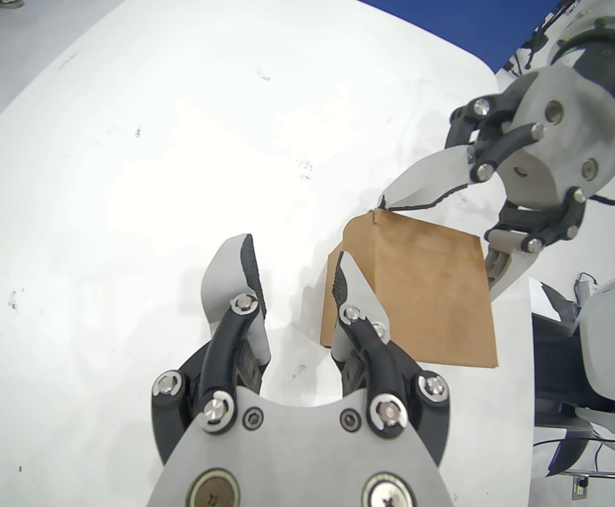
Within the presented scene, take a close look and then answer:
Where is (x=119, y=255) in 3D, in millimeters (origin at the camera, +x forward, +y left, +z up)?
(178, 143, 3)

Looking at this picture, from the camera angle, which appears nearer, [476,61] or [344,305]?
[344,305]

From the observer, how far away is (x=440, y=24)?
75.7 centimetres

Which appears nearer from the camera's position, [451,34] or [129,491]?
[129,491]

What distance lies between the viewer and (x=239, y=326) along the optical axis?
0.248 ft

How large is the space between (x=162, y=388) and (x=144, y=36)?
1.295 ft

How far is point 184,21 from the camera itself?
27.8cm

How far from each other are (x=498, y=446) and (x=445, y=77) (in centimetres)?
49.5

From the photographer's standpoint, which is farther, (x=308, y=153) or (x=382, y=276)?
(x=308, y=153)

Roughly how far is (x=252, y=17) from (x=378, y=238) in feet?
1.293

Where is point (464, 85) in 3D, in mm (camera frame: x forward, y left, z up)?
(355, -274, 286)

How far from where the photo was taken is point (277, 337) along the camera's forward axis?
18.2cm

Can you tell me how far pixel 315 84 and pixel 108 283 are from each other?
313 mm

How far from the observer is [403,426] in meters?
0.054

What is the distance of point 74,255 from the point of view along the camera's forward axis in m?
0.171

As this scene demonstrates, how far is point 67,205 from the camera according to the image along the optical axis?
181mm

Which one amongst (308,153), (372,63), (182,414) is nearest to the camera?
(182,414)

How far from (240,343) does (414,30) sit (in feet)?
1.929

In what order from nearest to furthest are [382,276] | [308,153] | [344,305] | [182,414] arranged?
[182,414]
[344,305]
[382,276]
[308,153]

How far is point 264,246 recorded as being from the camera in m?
0.204

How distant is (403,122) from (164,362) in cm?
36.8

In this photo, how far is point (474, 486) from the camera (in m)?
0.172

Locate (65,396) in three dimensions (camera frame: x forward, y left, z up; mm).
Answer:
(142, 159, -94)
